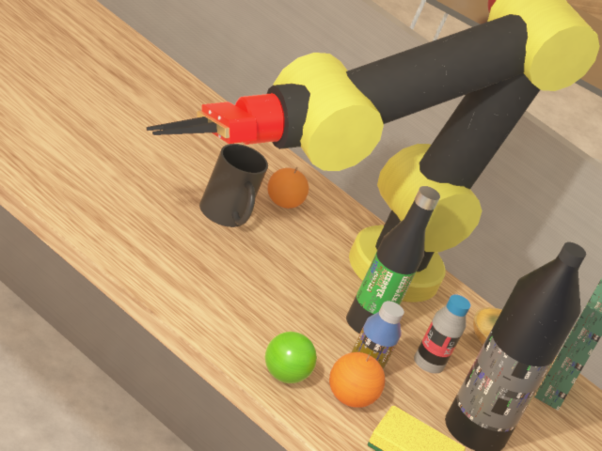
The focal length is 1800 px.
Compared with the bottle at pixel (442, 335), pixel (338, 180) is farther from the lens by 2.3 ft.
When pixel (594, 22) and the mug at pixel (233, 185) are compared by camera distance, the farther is pixel (594, 22).
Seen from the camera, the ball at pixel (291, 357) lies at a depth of 7.5 ft.
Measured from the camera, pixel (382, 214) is 10.1 ft away.
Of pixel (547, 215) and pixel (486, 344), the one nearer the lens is pixel (486, 344).
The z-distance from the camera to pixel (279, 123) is 7.4 ft.
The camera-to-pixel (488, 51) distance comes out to 7.7 ft.
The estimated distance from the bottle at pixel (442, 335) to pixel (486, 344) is 0.4 ft.
